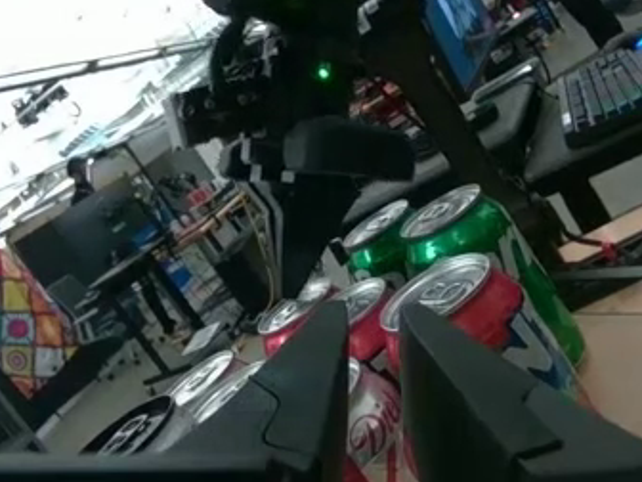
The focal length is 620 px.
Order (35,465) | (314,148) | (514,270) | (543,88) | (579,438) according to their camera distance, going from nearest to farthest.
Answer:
1. (35,465)
2. (579,438)
3. (314,148)
4. (514,270)
5. (543,88)

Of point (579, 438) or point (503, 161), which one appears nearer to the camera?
point (579, 438)

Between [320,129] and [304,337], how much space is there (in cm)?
21.6

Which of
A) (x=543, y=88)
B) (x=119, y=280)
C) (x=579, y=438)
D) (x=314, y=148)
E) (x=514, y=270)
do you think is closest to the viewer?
(x=579, y=438)

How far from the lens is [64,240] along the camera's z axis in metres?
4.38

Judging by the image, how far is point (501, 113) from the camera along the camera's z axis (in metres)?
1.14

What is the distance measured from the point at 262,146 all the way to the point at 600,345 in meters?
0.23

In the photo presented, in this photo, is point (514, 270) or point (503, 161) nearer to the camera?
point (514, 270)

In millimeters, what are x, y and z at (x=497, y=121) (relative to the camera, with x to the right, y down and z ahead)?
(318, -216, 1110)

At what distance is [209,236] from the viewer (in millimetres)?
4825

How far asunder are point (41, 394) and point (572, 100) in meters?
4.80

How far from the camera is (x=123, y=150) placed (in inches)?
190.21

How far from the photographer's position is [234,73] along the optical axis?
348 millimetres

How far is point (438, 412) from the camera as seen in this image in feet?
0.27

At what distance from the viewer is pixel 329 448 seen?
0.07 metres

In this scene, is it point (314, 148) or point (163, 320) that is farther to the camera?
point (163, 320)

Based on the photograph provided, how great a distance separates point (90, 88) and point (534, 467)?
5088 mm

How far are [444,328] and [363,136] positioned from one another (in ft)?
0.72

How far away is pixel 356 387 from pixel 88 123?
494.5cm

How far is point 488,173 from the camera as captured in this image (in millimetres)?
664

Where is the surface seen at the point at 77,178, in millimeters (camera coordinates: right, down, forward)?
(-1886, -483, 4755)

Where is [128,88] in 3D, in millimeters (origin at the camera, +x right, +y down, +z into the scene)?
(-1508, -1195, 4806)

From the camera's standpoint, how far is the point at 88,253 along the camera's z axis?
14.506 ft
